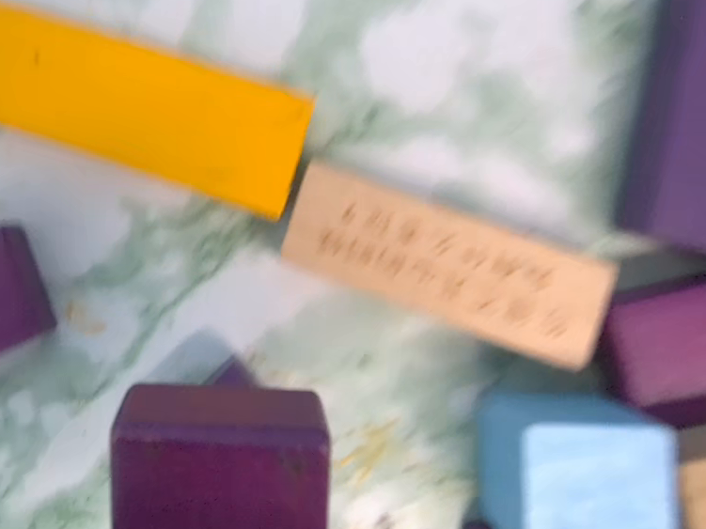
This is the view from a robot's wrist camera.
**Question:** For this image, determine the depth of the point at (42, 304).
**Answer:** 153 millimeters

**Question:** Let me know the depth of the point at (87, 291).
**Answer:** 161 millimeters

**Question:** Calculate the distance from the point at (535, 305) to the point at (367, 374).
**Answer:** 43 millimeters

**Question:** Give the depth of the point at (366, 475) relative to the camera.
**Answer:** 174 millimeters

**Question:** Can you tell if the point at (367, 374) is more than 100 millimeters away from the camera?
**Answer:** yes

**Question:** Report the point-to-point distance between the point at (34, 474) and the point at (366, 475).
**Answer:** 89 millimeters

